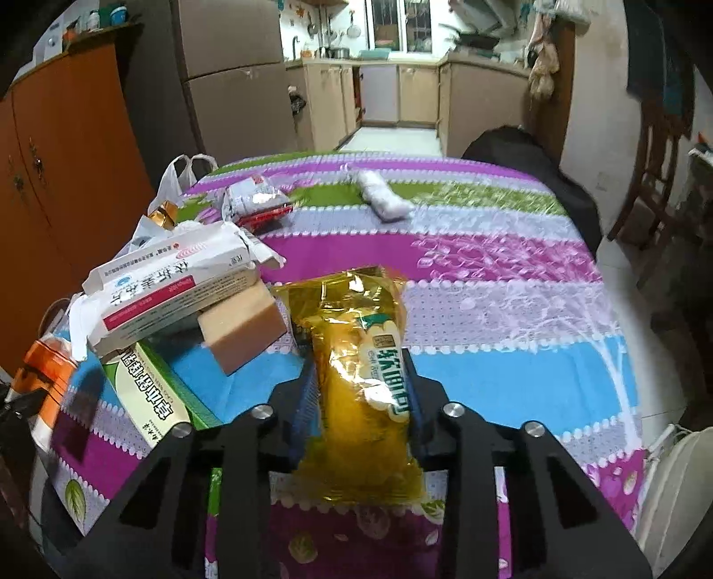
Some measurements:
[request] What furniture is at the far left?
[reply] It is a reddish-brown wooden cabinet.
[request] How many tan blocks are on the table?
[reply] There is one tan block on the table.
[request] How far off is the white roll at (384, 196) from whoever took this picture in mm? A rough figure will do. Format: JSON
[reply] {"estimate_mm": 253}
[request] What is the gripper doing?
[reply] It seems to be picking up or placing a yellow packet at the table.
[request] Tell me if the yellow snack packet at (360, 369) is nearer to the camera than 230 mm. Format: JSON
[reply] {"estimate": true}
